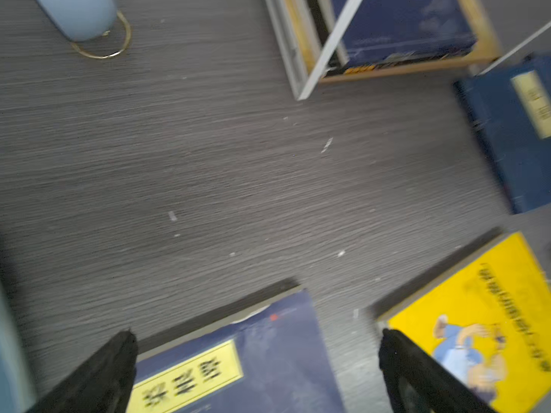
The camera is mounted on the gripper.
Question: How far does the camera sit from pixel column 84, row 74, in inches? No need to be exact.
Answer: Maybe 10 in.

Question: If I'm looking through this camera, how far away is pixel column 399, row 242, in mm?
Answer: Close to 300 mm.

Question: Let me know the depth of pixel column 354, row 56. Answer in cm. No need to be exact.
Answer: Somewhere near 26 cm.

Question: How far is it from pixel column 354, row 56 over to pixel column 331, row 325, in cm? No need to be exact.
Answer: ~25 cm

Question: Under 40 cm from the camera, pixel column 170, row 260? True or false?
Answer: True

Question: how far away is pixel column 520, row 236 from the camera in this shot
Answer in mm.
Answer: It's roughly 326 mm from the lens.

